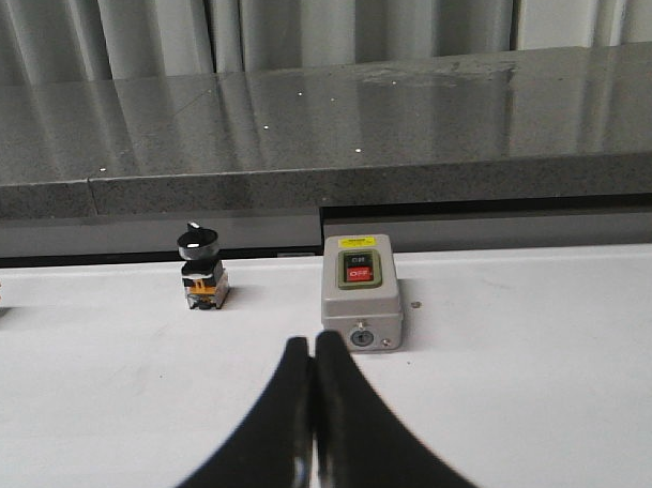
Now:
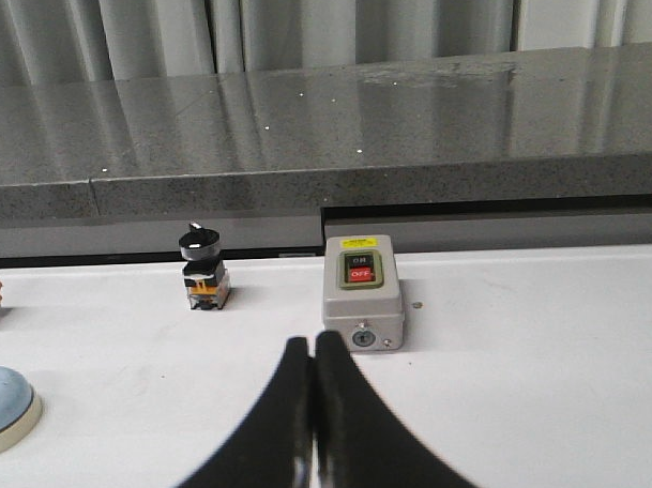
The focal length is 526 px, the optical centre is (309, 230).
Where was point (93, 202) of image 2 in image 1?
[92, 202]
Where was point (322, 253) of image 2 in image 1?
[321, 252]
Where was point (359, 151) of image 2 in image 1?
[357, 150]
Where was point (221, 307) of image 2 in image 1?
[219, 307]
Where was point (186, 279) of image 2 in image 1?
[185, 279]
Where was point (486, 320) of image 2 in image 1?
[485, 319]
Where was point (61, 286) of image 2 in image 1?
[59, 285]
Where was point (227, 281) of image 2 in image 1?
[225, 281]
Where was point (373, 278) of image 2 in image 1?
[371, 278]
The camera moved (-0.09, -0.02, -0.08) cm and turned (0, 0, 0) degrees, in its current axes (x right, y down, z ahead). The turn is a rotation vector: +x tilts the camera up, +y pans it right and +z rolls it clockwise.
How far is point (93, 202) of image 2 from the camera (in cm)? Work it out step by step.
In image 1: (92, 202)
Lens distortion: small
Corrected for the turn = (92, 202) rotated by (0, 0, 0) degrees = (92, 202)
Parallax in x = 92 - 93 = -1 px, too small to triangulate
Depth ≈ 52.1 cm
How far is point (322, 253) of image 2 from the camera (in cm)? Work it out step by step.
In image 1: (321, 252)
Lens distortion: small
Corrected for the turn = (321, 252) rotated by (0, 0, 0) degrees = (321, 252)
Parallax in x = 321 - 322 = -1 px, too small to triangulate
Depth ≈ 54.8 cm
